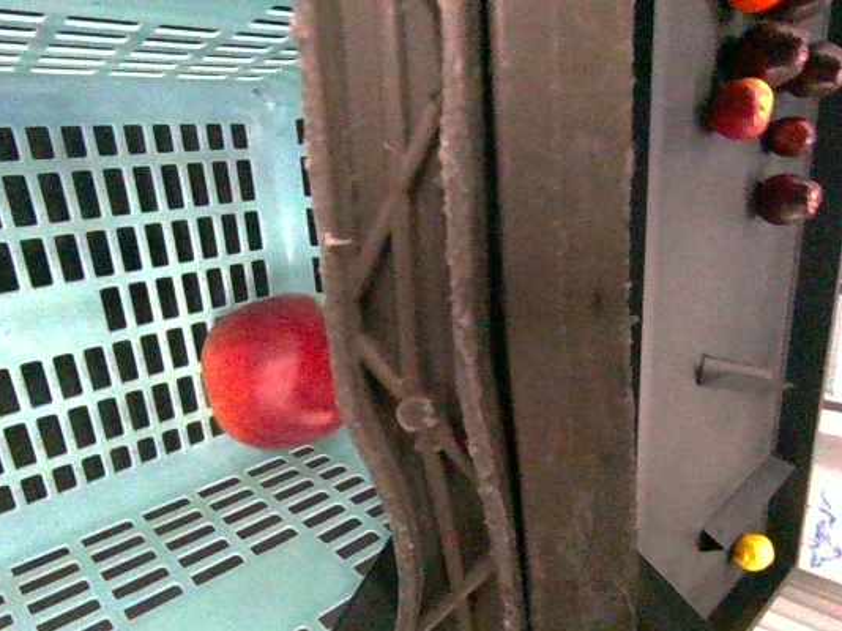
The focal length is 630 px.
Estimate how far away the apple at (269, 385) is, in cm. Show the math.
True span ≈ 7.7 cm
Endpoints: (255, 302), (280, 448)
Span in the image = sqrt((280 - 255)^2 + (448 - 302)^2) = 148 px
Distance from the camera = focal length * true span / span in the image = 630 * 7.7 / 148 = 32.8 cm
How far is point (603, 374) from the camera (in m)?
0.067
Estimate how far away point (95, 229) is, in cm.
28.2
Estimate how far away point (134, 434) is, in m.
0.316
